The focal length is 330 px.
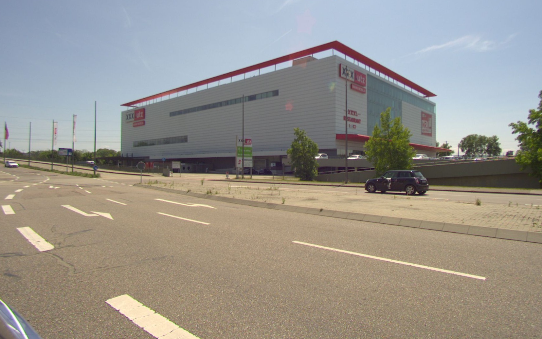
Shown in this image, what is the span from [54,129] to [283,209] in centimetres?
8010

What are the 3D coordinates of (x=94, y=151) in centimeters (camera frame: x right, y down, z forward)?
(-2718, -275, 5058)

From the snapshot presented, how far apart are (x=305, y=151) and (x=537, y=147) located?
23523 millimetres

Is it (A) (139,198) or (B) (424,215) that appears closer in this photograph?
(B) (424,215)

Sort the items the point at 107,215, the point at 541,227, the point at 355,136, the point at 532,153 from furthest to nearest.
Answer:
the point at 355,136, the point at 532,153, the point at 107,215, the point at 541,227

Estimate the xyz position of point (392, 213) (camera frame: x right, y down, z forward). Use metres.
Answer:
(3.32, 1.14, 8.87)

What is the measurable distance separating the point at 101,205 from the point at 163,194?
5688mm

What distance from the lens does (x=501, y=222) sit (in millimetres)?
7191

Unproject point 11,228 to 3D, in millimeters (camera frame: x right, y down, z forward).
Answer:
(-6177, 1361, 7911)

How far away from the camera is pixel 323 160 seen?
55365 millimetres

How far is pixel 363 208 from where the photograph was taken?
9.81 metres

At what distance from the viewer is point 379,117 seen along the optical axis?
33.2m

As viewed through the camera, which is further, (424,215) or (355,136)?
(355,136)

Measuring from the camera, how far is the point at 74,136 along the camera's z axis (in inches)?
2479

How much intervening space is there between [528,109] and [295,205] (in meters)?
26.0

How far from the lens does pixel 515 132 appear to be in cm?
2557

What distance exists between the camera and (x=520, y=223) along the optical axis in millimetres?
7021

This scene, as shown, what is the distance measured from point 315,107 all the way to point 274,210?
70.5 meters

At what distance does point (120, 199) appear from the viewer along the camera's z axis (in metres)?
14.8

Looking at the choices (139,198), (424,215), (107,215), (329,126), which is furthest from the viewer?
(329,126)

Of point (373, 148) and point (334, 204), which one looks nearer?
point (334, 204)

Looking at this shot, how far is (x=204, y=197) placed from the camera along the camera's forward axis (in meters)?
15.3

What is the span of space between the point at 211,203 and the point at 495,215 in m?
9.63
